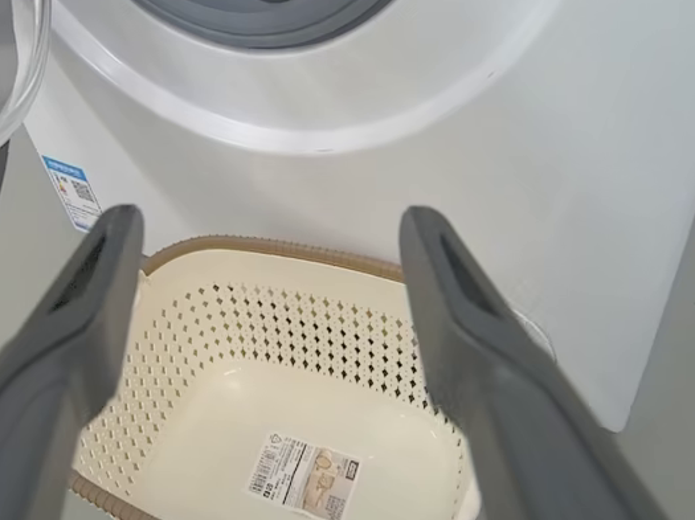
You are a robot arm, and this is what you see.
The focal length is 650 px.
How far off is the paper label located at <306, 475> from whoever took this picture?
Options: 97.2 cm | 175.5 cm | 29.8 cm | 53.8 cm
53.8 cm

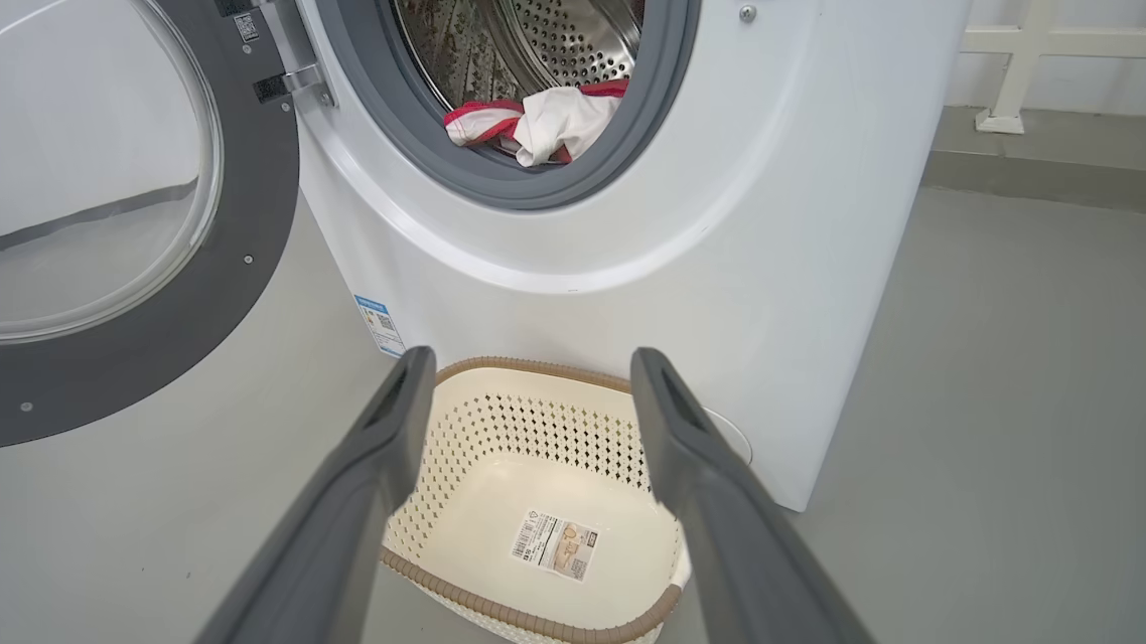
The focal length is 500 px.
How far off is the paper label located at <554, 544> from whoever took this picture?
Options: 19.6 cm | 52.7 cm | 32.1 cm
52.7 cm

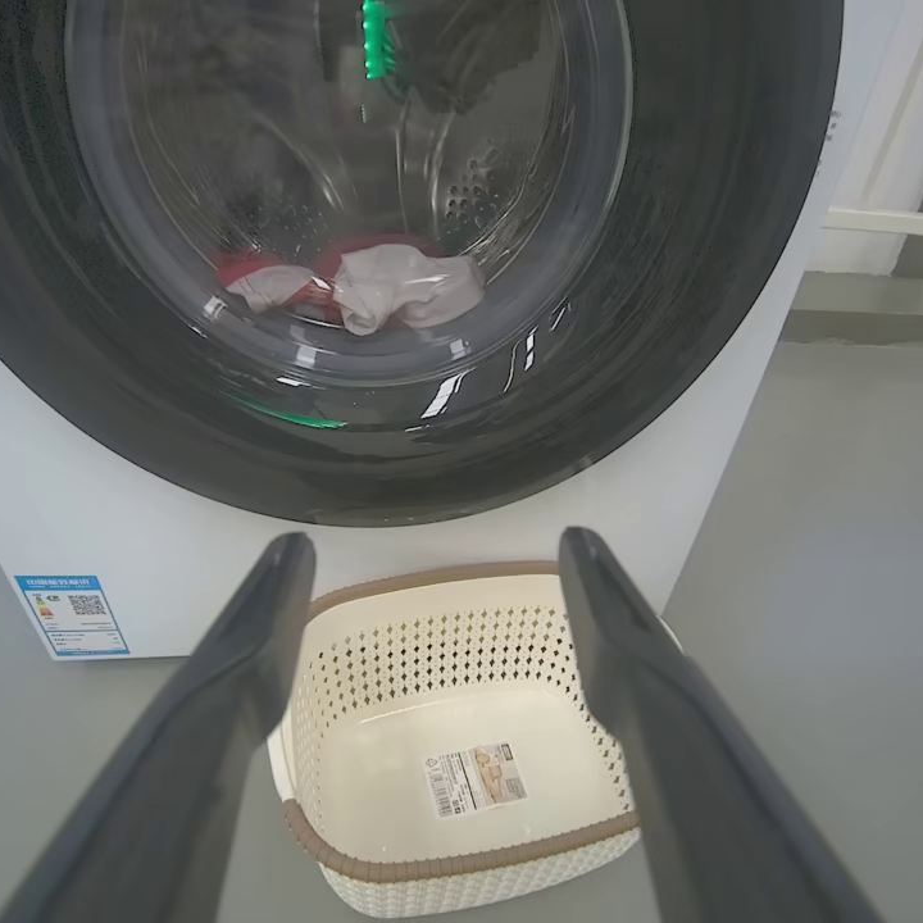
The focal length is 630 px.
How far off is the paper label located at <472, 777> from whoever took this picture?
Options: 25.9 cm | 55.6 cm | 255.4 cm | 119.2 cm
55.6 cm

